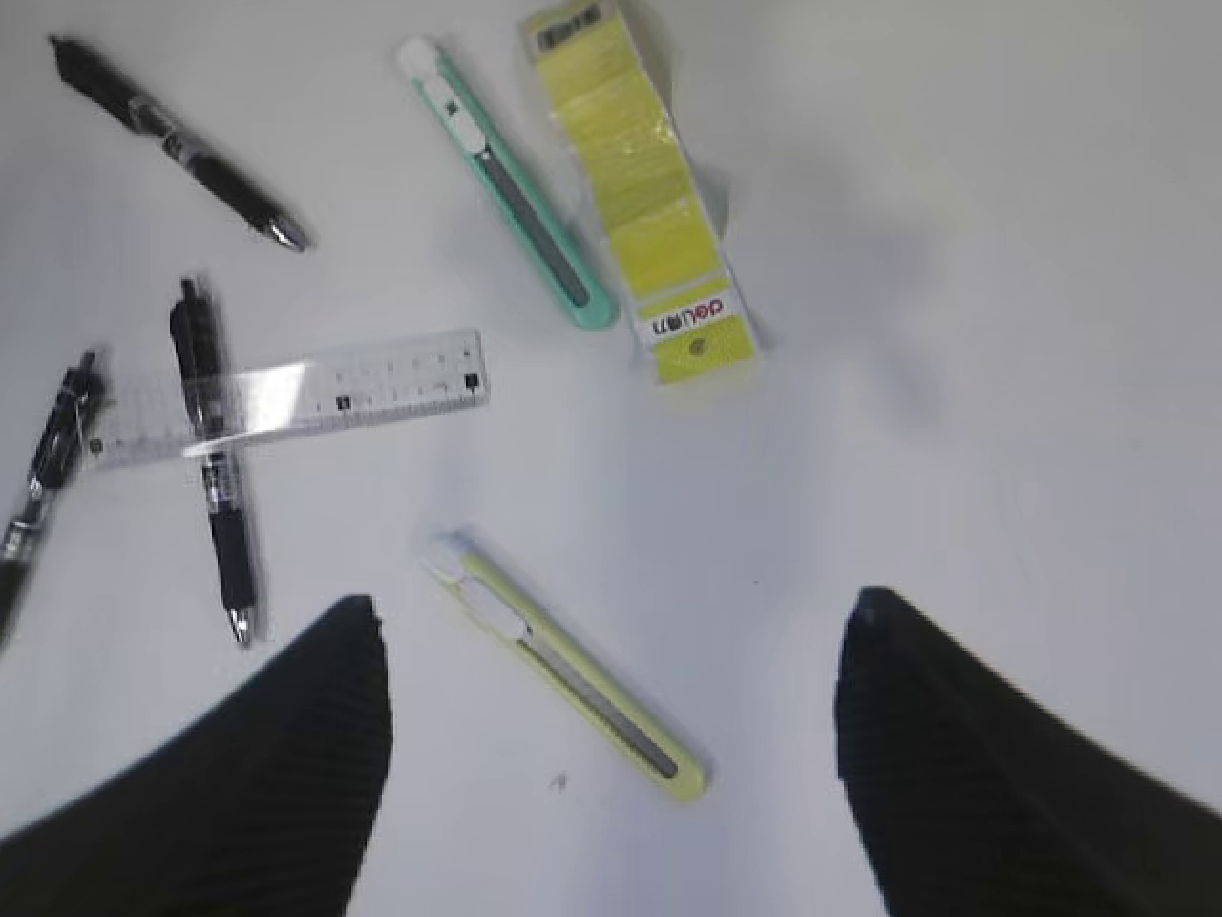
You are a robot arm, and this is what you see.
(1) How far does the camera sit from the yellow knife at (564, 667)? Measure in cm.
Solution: about 33.2 centimetres
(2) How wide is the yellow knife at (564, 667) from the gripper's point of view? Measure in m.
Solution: about 0.016 metres
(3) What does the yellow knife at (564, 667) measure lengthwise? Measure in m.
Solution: about 0.128 metres
